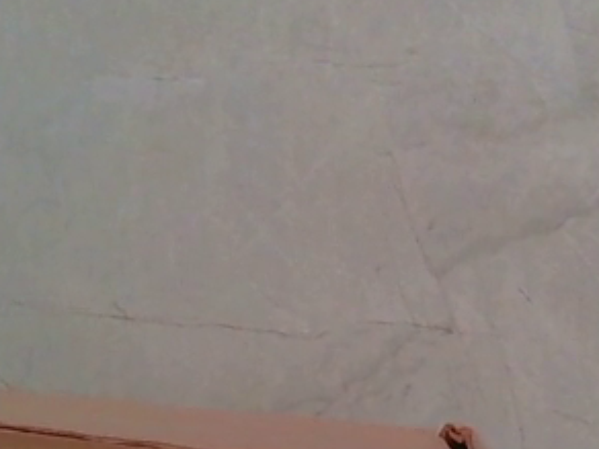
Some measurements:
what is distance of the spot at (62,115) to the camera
28.2cm

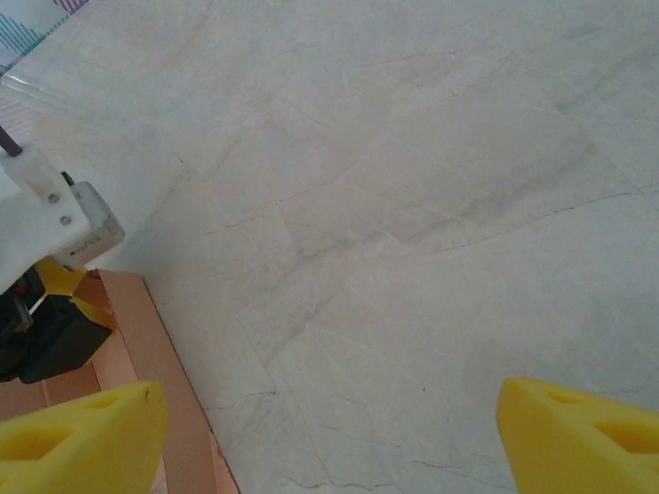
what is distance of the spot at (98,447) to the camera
6.9cm

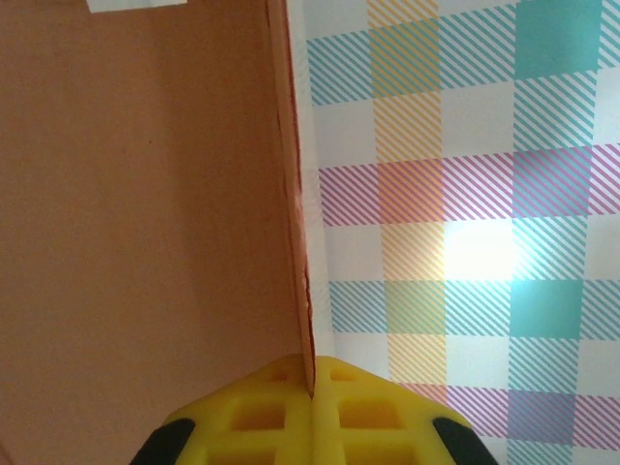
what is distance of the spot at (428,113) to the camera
50.2cm

